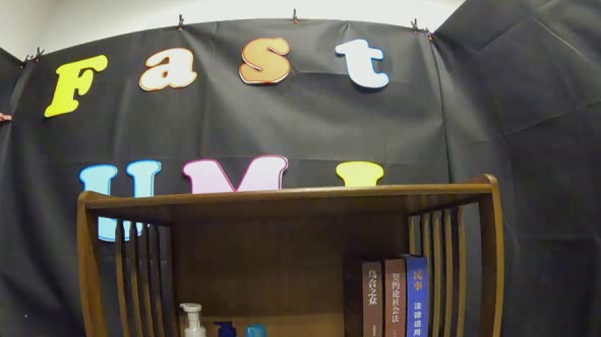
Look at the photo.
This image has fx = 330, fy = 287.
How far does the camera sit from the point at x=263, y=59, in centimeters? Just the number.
124.4
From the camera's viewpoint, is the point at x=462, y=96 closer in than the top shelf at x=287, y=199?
No
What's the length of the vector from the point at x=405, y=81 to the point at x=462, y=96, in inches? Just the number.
9.3
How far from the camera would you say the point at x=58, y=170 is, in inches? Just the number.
41.4
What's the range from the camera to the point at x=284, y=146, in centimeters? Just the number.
112.4
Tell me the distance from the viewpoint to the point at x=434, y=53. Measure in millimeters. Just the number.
1321
